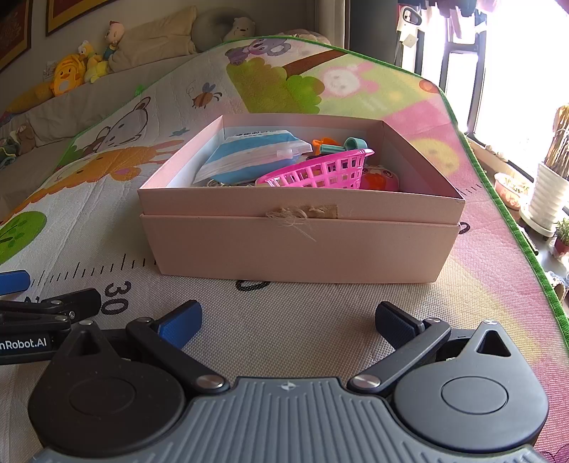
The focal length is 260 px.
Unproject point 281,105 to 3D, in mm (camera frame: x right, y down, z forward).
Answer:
(-13, -252, 453)

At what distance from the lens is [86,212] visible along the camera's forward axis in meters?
0.25

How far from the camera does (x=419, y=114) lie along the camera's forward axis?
1.194 feet

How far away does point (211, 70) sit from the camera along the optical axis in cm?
52.6

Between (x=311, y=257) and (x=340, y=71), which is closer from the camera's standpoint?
(x=311, y=257)

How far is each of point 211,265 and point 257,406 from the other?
0.13m

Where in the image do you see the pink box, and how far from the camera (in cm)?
(302, 245), 15.4 cm

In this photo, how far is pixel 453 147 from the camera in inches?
12.37

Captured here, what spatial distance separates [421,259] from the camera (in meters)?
0.16

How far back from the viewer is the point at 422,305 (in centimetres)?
15.7

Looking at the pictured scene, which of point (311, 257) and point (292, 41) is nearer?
point (311, 257)

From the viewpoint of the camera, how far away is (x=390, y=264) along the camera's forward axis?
0.16 metres

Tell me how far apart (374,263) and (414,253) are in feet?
0.09

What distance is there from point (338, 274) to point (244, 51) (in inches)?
23.59

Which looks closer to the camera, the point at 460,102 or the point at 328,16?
the point at 328,16

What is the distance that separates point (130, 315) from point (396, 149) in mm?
272

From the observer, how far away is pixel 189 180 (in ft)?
0.70

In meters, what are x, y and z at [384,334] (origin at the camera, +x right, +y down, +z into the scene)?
(0.048, 0.047, 0.119)
